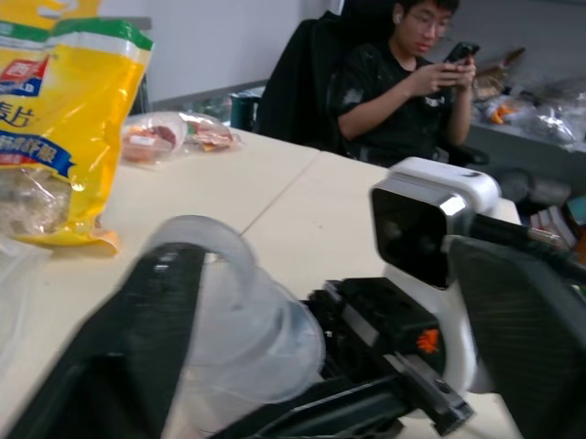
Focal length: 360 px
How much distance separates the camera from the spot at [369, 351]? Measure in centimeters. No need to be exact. ~14 centimeters
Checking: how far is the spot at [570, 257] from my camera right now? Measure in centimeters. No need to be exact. ~12 centimeters
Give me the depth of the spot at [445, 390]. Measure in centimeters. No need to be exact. ~13 centimeters
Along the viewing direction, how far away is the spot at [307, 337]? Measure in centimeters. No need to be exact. ~14 centimeters
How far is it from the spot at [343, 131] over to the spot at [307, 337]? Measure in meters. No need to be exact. ~1.12 meters
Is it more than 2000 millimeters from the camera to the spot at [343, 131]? no
